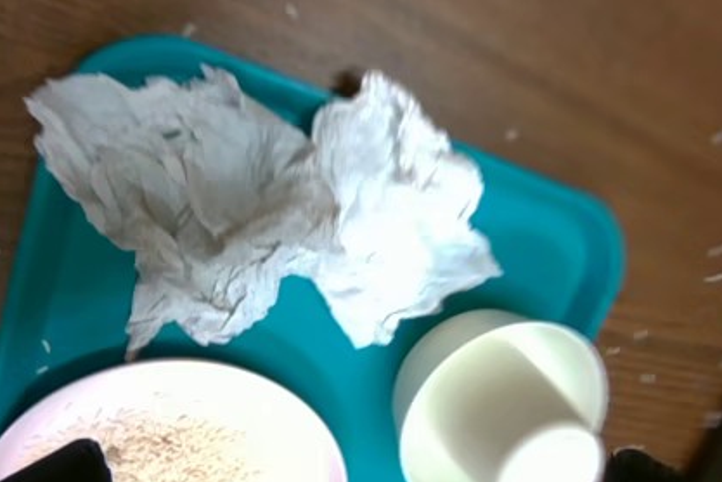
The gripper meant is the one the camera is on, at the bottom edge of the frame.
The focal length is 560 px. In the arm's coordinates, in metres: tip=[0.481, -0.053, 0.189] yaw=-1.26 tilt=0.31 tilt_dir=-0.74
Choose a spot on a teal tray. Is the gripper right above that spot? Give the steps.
Teal tray: pixel (551, 227)
Going straight down, the gripper lands at: (257, 243)
Gap right in the image ≈ 0.167 m
Gap up in the image ≈ -0.010 m (measured parallel to the ground, though from here the point appears above the landing spot)
Image right, in the arm's axes = (cos(yaw), sin(yaw)) = (cos(-1.26), sin(-1.26)) = (0.306, -0.952)
Image up, in the arm's axes = (-sin(yaw), cos(yaw)) = (0.952, 0.306)
Move = gap right × image right + gap up × image up = 0.167 × (0.306, -0.952) + (-0.010) × (0.952, 0.306) = (0.042, -0.162) m
Target = tip + move = (0.481, -0.053) + (0.042, -0.162) = (0.523, -0.215) m
Distance to move = √(0.042² + (-0.162)²) = 0.167 m
Lined up (within 0.02 m)? 0.167 ≥ 0.02, so no
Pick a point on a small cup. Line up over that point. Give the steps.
Small cup: pixel (501, 385)
Going straight down, the gripper lands at: (257, 243)
Gap right in the image ≈ 0.115 m
Gap up in the image ≈ -0.075 m
Image right, in the arm's axes = (cos(yaw), sin(yaw)) = (cos(-1.26), sin(-1.26)) = (0.306, -0.952)
Image up, in the arm's axes = (-sin(yaw), cos(yaw)) = (0.952, 0.306)
Move = gap right × image right + gap up × image up = 0.115 × (0.306, -0.952) + (-0.075) × (0.952, 0.306) = (-0.036, -0.132) m
Target = tip + move = (0.481, -0.053) + (-0.036, -0.132) = (0.445, -0.185) m
Distance to move = √((-0.036)² + (-0.132)²) = 0.137 m
Lined up already (within 0.02 m)? 0.137 ≥ 0.02, so no
